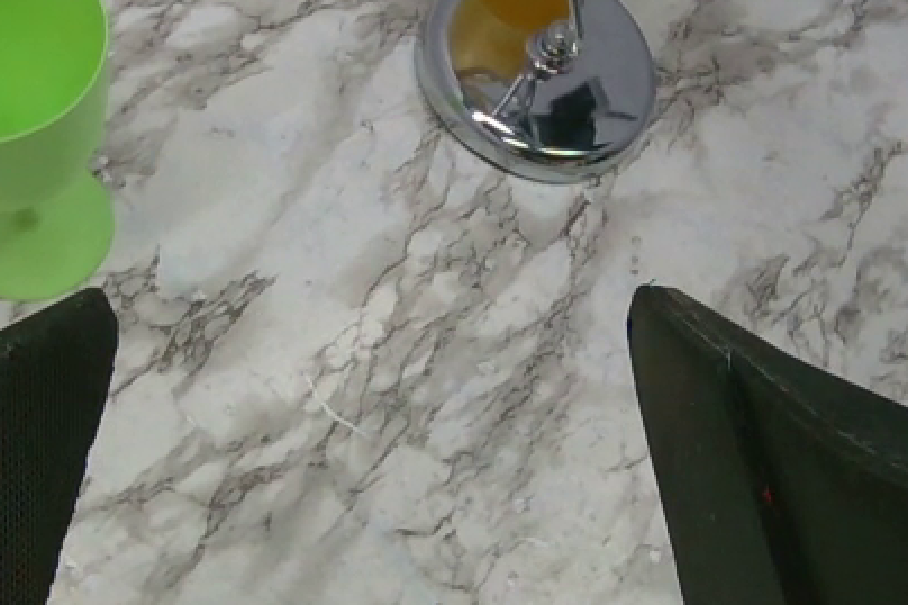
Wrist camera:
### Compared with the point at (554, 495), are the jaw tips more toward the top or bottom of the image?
top

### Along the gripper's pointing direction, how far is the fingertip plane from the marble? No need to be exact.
3 in

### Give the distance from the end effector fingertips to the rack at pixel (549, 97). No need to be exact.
15 in

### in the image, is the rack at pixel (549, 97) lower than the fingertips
no

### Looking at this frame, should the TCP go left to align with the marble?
yes

